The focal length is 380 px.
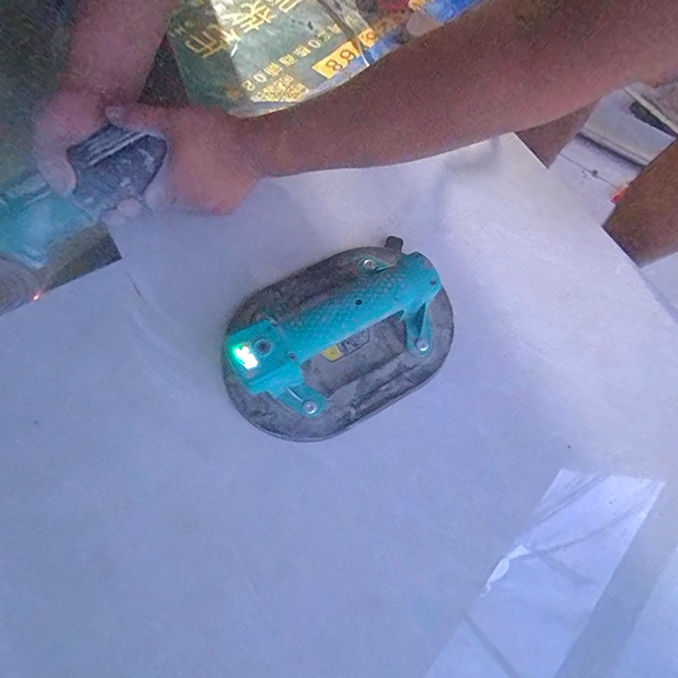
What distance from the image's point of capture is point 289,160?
322mm

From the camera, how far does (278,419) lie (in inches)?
13.77

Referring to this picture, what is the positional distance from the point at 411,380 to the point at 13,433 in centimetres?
37.1

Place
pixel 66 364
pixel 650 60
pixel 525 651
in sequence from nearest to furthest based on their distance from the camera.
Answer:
pixel 650 60 < pixel 66 364 < pixel 525 651

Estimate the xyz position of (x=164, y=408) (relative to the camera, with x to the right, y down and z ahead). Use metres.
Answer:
(-0.186, 0.074, 0.404)

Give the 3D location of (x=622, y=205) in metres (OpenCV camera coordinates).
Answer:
(0.351, -0.166, 0.470)

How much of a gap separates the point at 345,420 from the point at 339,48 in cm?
94.5

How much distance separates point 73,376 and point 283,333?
23.5cm

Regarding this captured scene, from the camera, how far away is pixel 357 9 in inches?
36.90

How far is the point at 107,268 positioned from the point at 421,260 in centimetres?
32.6

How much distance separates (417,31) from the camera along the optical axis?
942 millimetres

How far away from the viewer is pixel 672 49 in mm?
186

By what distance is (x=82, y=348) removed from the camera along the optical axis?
15.19 inches

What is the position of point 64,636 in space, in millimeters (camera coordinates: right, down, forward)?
(-221, 239, 305)

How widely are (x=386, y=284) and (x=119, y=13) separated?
33.6 cm

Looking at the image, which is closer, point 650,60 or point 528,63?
point 650,60

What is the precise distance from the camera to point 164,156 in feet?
1.166

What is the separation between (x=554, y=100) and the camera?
0.726ft

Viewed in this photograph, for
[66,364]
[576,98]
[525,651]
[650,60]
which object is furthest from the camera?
[525,651]

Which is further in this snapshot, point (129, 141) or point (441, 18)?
point (441, 18)

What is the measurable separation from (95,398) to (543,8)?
464 millimetres

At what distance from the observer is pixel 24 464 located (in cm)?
34.6

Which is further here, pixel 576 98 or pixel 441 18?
pixel 441 18
